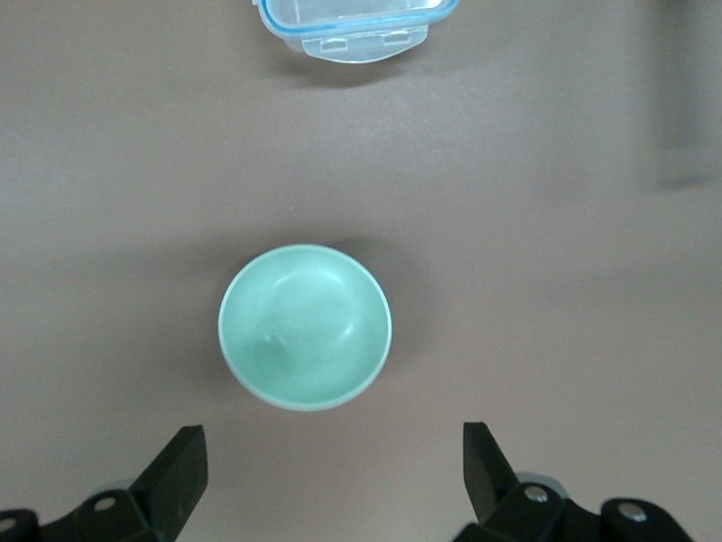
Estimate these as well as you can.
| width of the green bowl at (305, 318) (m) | 0.140 |
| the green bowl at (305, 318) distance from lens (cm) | 37.5 |
